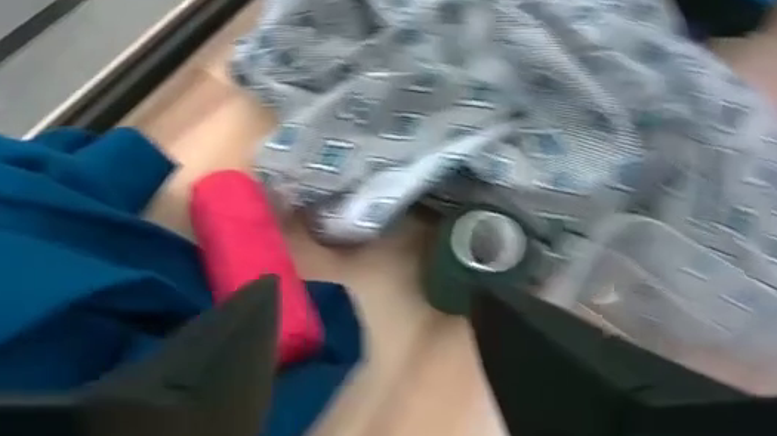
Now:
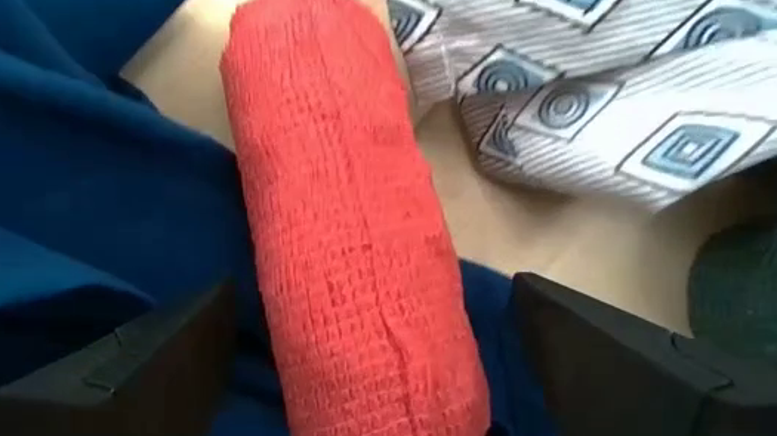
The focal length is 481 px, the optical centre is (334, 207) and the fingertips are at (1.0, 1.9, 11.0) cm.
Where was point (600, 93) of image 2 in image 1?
[348, 197]
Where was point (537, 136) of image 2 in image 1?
[329, 218]
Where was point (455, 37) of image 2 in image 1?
[288, 183]
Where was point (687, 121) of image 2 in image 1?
[374, 202]
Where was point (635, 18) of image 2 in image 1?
[352, 167]
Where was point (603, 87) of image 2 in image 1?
[349, 195]
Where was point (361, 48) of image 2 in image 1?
[246, 193]
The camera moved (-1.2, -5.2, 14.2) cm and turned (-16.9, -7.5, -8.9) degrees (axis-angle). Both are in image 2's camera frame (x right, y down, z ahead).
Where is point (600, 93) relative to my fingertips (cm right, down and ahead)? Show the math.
Match in image 1: (348, 197)
Lens distortion: small
With the camera's turn undone = (348, 197) rotated by (16.9, 7.5, 8.9) degrees = (427, 57)
Disparity in x = 427 - 600 = -173 px
Pixels from centre = 427 - 334 = 93 px
Depth = (focal length * move right - pixels from centre * move ahead) / disparity = (481 * (-1.2) - 93 * 14.2) / (-173) = (-577.2 - 1320.6) / (-173) = -1897.8 / (-173) = 11.0 cm
Right of the camera = (x - centre x) * depth / focal length = (600 - 334) * 11.0 / 481 = 6.1 cm
Down from the camera = (y - centre y) * depth / focal length = (93 - 207) * 11.0 / 481 = -2.6 cm
Offset = (right, down, depth) - fingertips = (6.1, -2.6, 11.0) - (1.0, 1.9, 11.0) = (5.1, -4.5, 0.0) cm
Is that point where the fingertips would close? no
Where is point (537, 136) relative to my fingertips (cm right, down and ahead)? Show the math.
Match in image 1: (329, 218)
Lens distortion: small
With the camera's turn undone = (329, 218) rotated by (16.9, 7.5, 8.9) degrees = (403, 77)
Disparity in x = 403 - 537 = -134 px
Pixels from centre = 403 - 334 = 69 px
Depth = (focal length * move right - pixels from centre * move ahead) / disparity = (481 * (-1.2) - 69 * 14.2) / (-134) = (-577.2 - 979.8) / (-134) = -1557 / (-134) = 11.6 cm
Right of the camera = (x - centre x) * depth / focal length = (537 - 334) * 11.6 / 481 = 4.9 cm
Down from the camera = (y - centre y) * depth / focal length = (136 - 207) * 11.6 / 481 = -1.7 cm
Offset = (right, down, depth) - fingertips = (4.9, -1.7, 11.6) - (1.0, 1.9, 11.0) = (3.9, -3.6, 0.6) cm
Is that point where the fingertips would close? no
